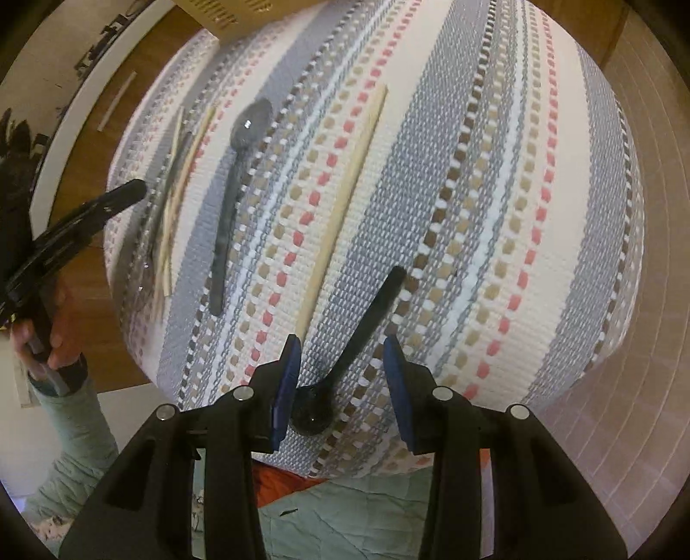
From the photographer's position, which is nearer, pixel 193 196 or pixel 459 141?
pixel 459 141

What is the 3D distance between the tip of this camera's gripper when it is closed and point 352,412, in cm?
3.6

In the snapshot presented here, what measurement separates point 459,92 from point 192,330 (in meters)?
0.239

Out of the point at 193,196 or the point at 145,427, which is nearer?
the point at 145,427

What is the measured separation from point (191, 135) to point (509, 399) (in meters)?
0.308

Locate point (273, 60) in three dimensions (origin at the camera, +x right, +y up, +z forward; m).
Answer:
(-0.062, 0.192, 0.167)

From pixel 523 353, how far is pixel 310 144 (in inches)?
6.61

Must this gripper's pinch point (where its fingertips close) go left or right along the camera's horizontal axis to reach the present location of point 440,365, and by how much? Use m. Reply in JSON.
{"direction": "right", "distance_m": 0.046}

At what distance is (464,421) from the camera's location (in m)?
0.065

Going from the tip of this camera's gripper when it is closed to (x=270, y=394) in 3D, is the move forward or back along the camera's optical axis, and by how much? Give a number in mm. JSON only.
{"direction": "back", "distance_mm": 47}

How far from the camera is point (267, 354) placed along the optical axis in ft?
0.483

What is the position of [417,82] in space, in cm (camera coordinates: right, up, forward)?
(4.7, 12.5, 12.9)

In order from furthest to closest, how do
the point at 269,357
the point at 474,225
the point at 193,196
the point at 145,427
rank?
the point at 193,196 → the point at 269,357 → the point at 474,225 → the point at 145,427

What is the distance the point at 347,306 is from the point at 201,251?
0.372ft

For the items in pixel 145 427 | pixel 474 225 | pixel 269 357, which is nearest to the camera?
pixel 145 427

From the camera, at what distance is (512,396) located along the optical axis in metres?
0.106

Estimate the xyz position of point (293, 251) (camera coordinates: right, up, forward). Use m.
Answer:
(-0.028, 0.016, 0.146)

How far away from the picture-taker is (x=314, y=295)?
141 mm

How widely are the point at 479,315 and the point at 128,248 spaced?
1.016 ft

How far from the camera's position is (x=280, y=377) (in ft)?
0.300

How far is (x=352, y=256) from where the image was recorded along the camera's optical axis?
0.446 ft

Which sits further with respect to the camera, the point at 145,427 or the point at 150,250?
the point at 150,250

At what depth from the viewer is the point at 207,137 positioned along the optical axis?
180 millimetres

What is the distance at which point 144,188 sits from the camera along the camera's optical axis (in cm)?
15.8

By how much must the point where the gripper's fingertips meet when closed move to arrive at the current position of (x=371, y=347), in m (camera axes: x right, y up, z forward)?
(0.013, 0.002, 0.000)

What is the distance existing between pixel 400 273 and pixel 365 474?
12.4 cm

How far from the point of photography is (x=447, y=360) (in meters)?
0.118
